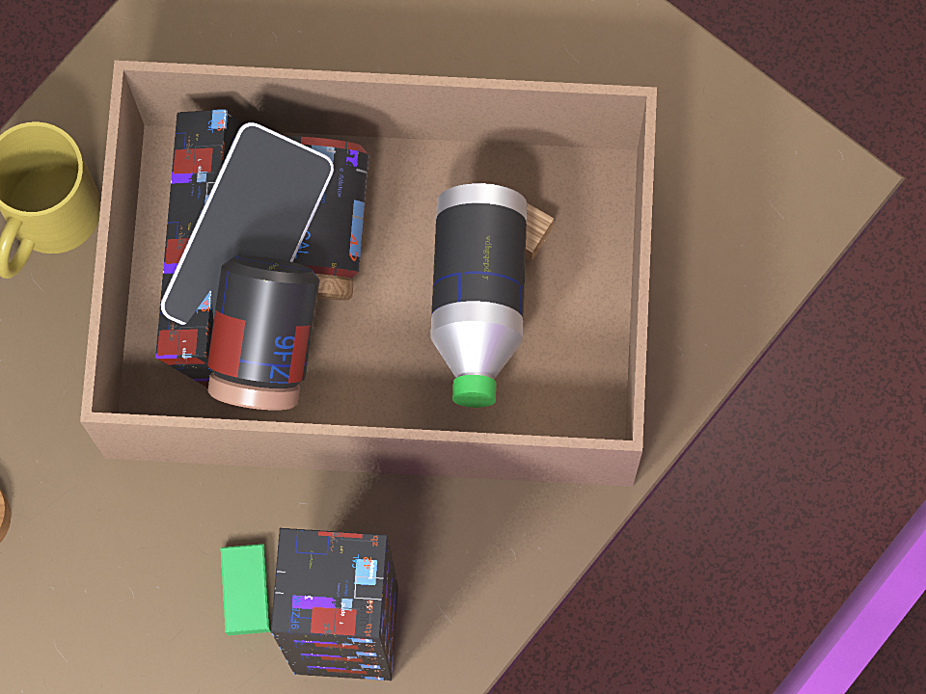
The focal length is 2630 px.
* **camera depth of the mug at (42, 186):** 194 cm
* **camera depth of the phone at (249, 213):** 181 cm
* **camera depth of pixel (352, 258):** 185 cm
* **camera depth of the block at (245, 589):** 185 cm
* **camera depth of the box at (336, 603):** 165 cm
